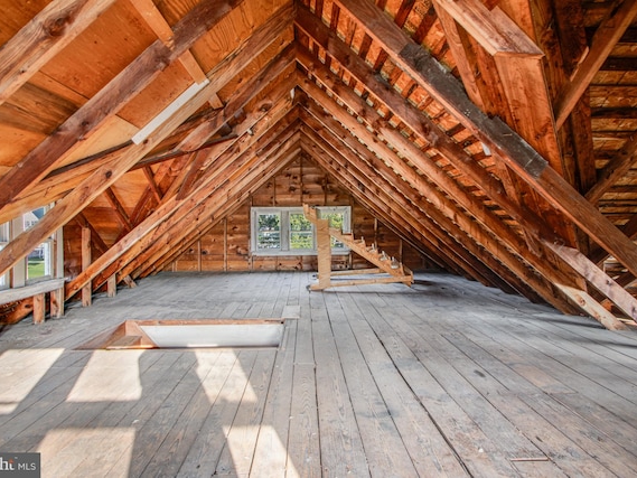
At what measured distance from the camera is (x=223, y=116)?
2954 millimetres

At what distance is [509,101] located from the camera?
76.0 inches

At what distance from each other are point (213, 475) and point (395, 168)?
3.54 m

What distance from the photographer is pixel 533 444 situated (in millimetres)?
1778

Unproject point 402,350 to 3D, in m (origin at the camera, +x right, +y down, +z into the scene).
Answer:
(0.78, 1.04, 3.15)

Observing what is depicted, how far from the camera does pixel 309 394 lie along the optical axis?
231 centimetres

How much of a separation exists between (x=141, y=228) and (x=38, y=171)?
2.40 m

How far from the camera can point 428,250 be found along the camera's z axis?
813 cm

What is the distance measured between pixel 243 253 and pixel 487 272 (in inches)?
231

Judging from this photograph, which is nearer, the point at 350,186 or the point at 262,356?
the point at 262,356

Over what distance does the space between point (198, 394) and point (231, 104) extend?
235 cm

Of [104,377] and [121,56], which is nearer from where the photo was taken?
[121,56]

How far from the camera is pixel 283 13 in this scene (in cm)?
253

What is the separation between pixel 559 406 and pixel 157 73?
3.06 metres

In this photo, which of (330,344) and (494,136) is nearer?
(494,136)

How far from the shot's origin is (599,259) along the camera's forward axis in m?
3.50

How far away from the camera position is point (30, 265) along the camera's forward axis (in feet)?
58.1

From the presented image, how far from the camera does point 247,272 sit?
28.6ft

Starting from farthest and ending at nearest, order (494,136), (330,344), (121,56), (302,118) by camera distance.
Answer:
(302,118)
(330,344)
(494,136)
(121,56)

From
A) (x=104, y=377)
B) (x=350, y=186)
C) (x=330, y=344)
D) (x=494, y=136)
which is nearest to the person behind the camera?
(x=494, y=136)

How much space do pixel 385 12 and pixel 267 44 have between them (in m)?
0.93

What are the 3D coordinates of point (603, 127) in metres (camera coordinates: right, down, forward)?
(2.10, -0.82, 2.47)

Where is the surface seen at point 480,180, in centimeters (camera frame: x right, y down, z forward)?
(138, -50, 287)
